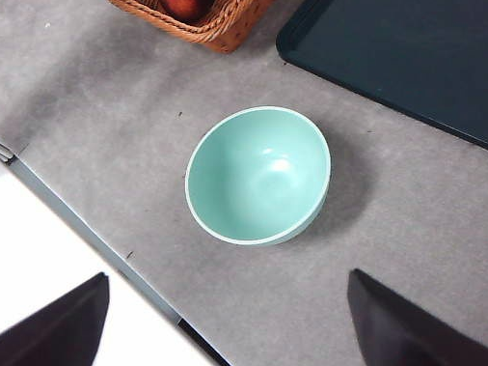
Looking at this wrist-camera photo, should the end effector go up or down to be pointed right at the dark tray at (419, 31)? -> Up
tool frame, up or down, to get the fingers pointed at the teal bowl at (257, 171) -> Down
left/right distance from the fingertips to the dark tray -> Right 174 mm
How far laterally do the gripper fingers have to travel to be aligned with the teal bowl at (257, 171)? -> Right 27 mm
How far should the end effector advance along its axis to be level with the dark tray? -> About 318 mm
